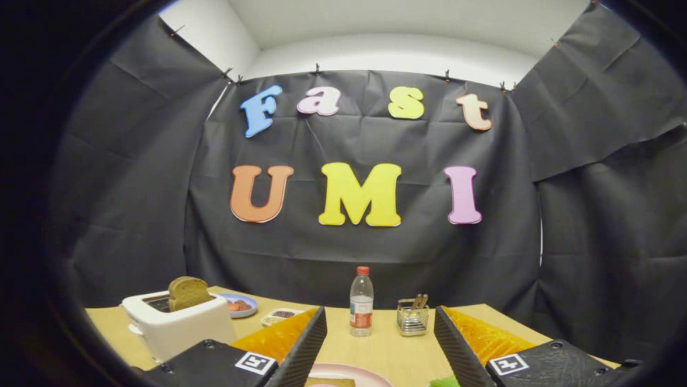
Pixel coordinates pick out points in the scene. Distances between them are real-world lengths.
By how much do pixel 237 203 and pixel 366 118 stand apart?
2.600ft

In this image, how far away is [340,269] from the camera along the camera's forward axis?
2.946 feet

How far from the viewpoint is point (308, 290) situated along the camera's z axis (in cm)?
88.0

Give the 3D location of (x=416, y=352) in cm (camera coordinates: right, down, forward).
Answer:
(14.4, 42.0, 37.3)

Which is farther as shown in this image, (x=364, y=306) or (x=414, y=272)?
(x=414, y=272)

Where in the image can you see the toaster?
[177, 324]

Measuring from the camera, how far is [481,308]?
1.937 feet

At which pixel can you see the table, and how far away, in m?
[391, 352], 0.389 m

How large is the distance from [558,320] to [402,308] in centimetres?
77.8

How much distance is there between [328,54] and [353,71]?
39.6cm

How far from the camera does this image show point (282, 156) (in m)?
1.085

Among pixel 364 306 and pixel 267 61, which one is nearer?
pixel 364 306

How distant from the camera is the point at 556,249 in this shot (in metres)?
0.620

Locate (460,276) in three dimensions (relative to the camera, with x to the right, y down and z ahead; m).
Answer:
(0.507, 0.427, 0.841)

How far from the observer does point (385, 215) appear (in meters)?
0.956

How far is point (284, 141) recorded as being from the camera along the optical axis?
1.105m

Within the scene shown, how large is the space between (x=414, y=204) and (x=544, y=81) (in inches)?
42.16

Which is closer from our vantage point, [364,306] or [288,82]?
[364,306]

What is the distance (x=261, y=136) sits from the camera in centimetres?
112.0
